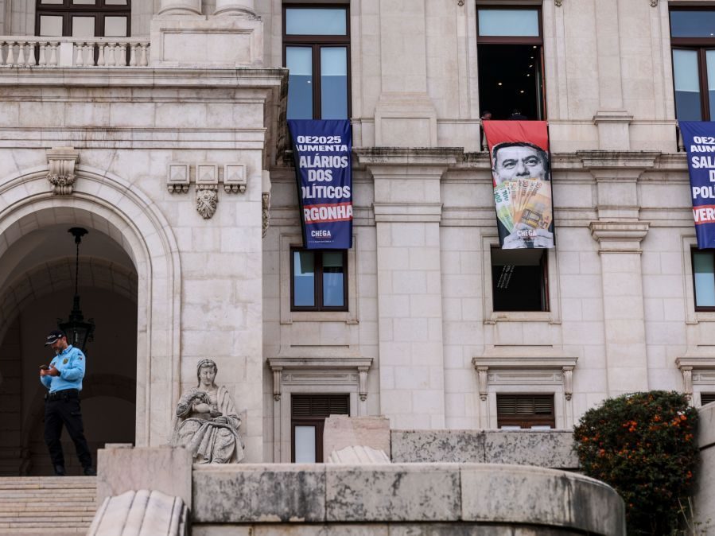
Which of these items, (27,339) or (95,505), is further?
(27,339)

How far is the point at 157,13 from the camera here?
32.6 meters

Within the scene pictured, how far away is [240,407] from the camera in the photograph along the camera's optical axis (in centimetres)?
2861

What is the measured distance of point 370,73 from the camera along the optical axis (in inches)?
1441

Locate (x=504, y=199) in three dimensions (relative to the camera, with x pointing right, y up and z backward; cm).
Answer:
(319, 149, -3544)

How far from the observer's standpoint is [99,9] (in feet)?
119

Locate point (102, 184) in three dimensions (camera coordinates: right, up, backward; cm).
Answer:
(-470, 154, -3012)

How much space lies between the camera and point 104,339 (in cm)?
3992

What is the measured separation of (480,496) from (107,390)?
2228cm

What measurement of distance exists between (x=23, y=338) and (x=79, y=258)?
4.68 meters

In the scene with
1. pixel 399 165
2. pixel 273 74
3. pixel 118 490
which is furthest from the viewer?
pixel 399 165

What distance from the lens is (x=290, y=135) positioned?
117ft

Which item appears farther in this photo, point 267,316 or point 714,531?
point 267,316

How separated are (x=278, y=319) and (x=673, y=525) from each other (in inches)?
474

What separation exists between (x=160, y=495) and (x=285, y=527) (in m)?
1.48

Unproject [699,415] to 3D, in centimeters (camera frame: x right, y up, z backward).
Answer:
(546, -235, -2602)

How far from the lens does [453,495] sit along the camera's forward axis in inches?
751

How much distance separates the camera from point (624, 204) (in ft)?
118

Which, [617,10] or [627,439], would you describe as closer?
[627,439]

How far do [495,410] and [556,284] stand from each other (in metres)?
3.18

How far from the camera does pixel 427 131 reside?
36.1 meters

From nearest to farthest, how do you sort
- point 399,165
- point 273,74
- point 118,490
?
point 118,490
point 273,74
point 399,165

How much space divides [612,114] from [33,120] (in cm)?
1323
